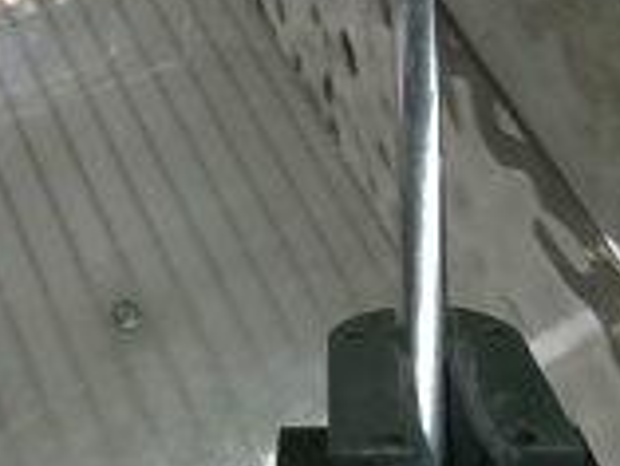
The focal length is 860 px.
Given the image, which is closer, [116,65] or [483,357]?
[483,357]

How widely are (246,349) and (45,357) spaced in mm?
48

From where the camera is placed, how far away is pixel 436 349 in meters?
0.095

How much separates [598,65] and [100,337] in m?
0.138

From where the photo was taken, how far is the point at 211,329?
8.53 inches

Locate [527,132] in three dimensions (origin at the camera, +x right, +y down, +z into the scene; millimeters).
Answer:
(43, -20, 170)

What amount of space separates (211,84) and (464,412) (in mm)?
186

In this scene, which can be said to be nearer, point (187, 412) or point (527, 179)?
point (527, 179)

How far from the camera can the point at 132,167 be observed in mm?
239

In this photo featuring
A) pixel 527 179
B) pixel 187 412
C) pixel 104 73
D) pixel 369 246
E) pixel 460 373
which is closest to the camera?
pixel 460 373

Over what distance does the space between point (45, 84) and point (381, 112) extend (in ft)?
0.320

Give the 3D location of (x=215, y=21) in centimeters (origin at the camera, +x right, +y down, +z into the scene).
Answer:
(-2.8, -6.3, 26.9)

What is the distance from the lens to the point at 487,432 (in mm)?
79

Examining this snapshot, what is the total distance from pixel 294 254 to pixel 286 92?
54 millimetres

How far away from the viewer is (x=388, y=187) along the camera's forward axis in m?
0.228

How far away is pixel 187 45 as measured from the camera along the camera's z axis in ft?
0.864

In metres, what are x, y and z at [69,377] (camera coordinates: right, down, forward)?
(-0.058, 0.035, 0.206)

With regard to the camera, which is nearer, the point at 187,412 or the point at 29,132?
the point at 187,412

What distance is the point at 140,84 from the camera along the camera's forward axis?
0.254 meters

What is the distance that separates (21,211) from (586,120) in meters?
0.147

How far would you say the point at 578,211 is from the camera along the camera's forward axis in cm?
15.9

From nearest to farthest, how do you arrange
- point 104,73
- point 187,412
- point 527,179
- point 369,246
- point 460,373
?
point 460,373 → point 527,179 → point 187,412 → point 369,246 → point 104,73

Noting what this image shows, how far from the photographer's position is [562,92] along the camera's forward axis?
8.83 inches
